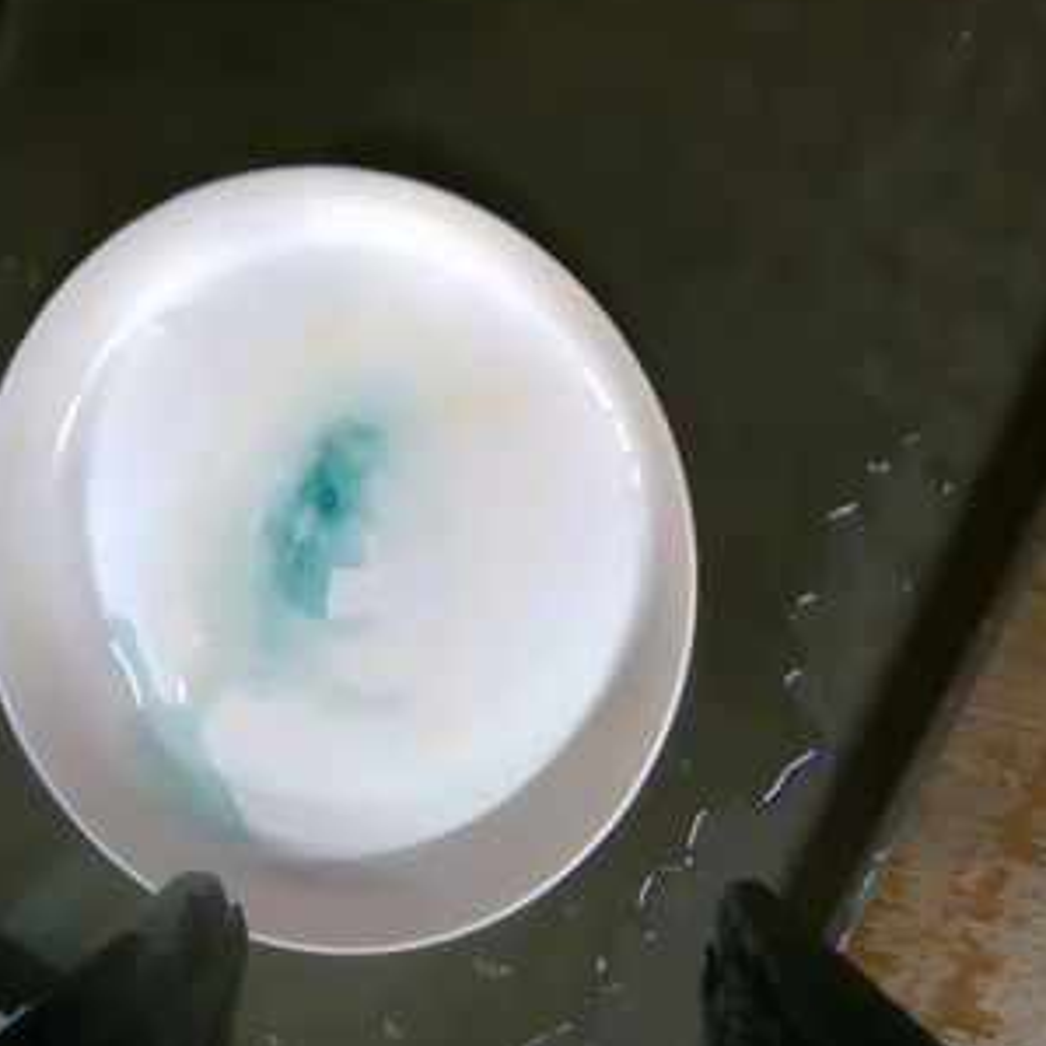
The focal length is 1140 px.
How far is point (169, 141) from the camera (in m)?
0.302
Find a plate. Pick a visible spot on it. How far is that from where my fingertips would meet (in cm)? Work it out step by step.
Where the fingertips would meet: at (459, 934), depth ≈ 9.5 cm
Plate: at (337, 554), depth ≈ 28.9 cm
Forward = object depth − fingertip depth = 28.9 − 9.5 = 19.4 cm
Right of the fingertips ≈ -3.1 cm
Down from the fingertips ≈ -2.5 cm
Straight-line distance = √(forward² + right² + down²) = √(19.4² + (-3.1)² + (-2.5)²) = 19.8 cm
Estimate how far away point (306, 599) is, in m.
0.293
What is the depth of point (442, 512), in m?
0.279
